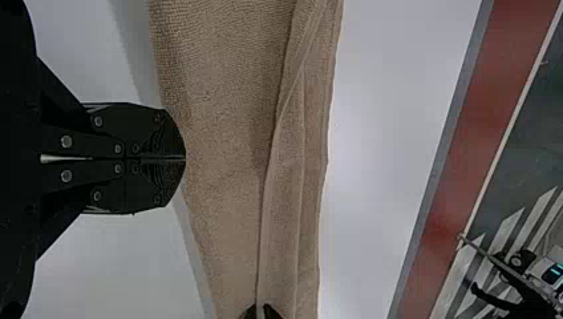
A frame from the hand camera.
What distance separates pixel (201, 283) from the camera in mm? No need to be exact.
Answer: 344 millimetres.
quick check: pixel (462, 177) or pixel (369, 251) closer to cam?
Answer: Pixel (369, 251).
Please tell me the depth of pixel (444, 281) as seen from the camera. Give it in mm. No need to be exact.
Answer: 3635 millimetres.
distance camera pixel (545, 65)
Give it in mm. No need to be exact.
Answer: 2336 millimetres.
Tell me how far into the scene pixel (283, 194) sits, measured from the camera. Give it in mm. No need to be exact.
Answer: 314 millimetres.
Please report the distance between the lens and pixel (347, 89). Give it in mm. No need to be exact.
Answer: 314 millimetres.
